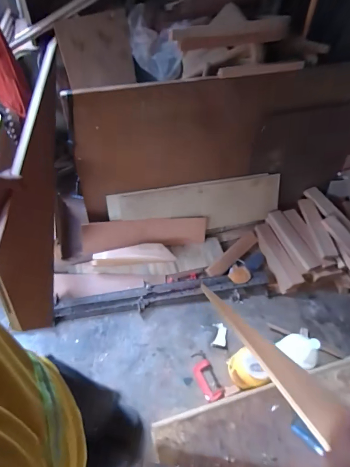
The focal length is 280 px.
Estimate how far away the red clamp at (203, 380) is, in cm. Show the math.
Opposite edges: (193, 353), (217, 400)
Actual size ≈ 25.6 cm
Size in the image = √((217 - 193)² + (400 - 353)²) = 53 px
Depth = focal length × actual size / size in the image = 280 × 25.6 / 53 = 135.2 cm
